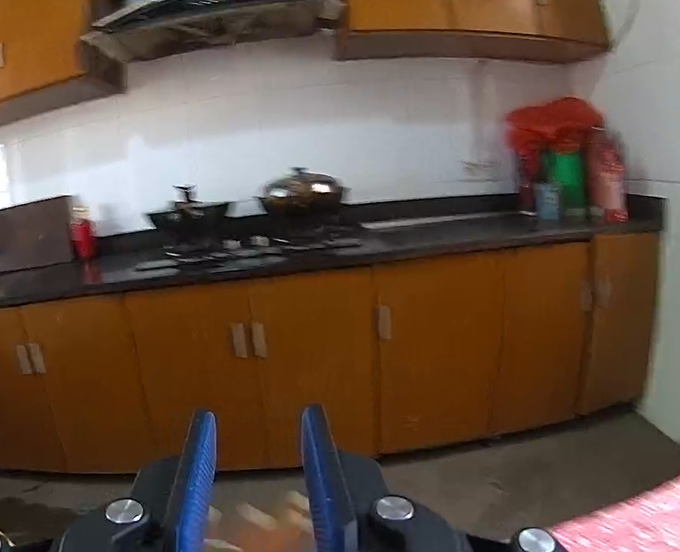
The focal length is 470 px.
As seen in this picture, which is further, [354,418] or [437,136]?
[437,136]

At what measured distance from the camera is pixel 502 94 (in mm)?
1901

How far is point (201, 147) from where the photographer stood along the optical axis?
180.8 cm

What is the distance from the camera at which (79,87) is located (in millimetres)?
1487

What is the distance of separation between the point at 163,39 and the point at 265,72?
44.3 cm

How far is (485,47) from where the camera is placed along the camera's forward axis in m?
1.678

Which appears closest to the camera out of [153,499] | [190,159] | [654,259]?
[153,499]

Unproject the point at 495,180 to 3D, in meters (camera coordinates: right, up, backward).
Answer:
(0.688, 0.417, -1.960)

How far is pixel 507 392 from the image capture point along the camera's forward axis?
1.535 meters

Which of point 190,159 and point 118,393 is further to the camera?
point 190,159

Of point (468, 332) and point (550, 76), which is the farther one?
point (550, 76)

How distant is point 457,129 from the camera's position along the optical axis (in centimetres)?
190.6

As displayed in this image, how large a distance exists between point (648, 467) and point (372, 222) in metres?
1.452

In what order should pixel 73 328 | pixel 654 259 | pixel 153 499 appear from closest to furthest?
pixel 153 499, pixel 73 328, pixel 654 259

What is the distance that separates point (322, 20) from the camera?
5.365 ft

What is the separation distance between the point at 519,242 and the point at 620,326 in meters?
0.562

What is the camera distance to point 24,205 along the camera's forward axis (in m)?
1.703

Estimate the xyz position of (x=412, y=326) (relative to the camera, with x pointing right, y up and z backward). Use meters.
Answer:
(0.226, -0.154, -1.445)

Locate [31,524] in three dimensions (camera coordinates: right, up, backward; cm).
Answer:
(-102.2, -85.3, -118.8)

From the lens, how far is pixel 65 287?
1.322 m

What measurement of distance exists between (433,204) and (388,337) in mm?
734

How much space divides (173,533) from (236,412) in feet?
4.764

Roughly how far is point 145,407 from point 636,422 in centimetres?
188.5
